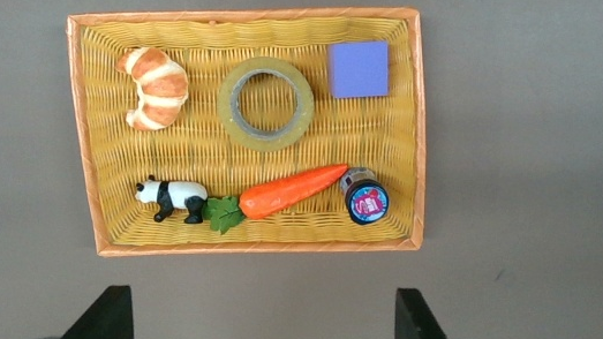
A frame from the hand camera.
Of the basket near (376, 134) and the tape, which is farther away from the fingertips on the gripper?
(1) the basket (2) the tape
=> (1) the basket
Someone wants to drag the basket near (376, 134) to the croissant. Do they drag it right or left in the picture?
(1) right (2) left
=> (2) left
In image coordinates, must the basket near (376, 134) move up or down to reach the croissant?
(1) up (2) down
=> (1) up
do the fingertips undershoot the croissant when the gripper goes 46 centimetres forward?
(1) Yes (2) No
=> (2) No
